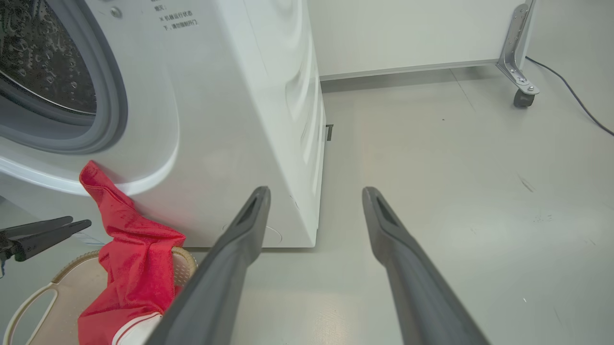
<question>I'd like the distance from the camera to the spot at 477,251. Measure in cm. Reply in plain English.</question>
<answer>The estimated depth of the spot at 477,251 from the camera is 41.4 centimeters.</answer>
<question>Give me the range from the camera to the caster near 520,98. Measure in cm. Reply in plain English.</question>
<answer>The image puts the caster near 520,98 at a depth of 62.3 centimeters.</answer>
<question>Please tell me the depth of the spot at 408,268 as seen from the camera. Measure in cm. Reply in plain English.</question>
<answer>The estimated depth of the spot at 408,268 from the camera is 6.4 centimeters.</answer>
